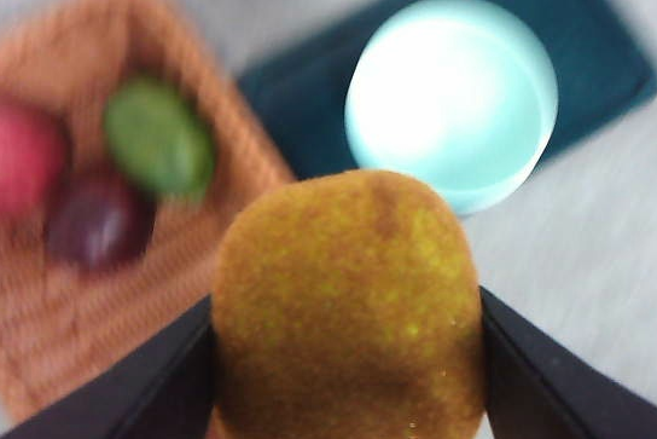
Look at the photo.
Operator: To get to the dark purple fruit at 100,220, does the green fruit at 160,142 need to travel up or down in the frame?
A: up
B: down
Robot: B: down
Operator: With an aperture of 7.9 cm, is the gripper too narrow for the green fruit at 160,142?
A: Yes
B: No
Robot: B: No
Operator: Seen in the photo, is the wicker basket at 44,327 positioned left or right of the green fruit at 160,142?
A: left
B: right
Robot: A: left
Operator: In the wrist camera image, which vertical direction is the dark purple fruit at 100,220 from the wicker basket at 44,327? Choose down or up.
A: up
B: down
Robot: A: up
